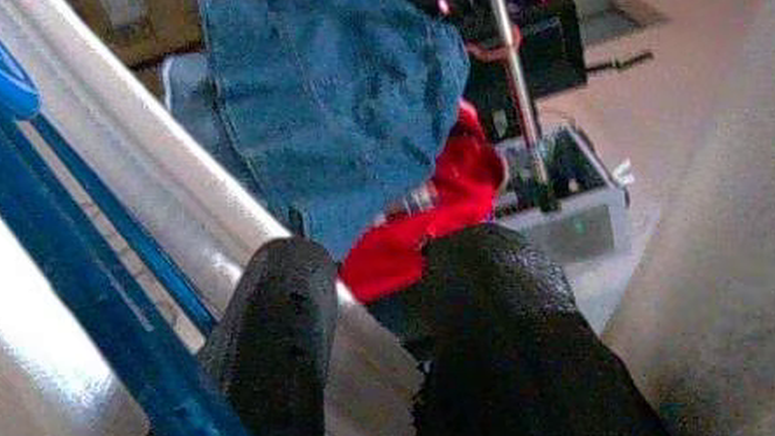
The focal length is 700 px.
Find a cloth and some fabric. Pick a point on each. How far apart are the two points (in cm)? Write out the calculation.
Cloth: at (321, 91), depth: about 91.0 cm
Fabric: at (384, 263), depth: about 86.0 cm
Difference in the image plane: about 22.9 cm
Depth difference = 91.0 - 86.0 = 5.0 cm
Total distance = sqrt(difference in the image plane^2 + depth difference^2) = sqrt(22.9^2 + 5.0^2) = 23.4 cm
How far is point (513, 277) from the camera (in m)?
0.074
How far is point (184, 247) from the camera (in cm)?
11.9
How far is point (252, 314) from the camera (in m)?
0.074
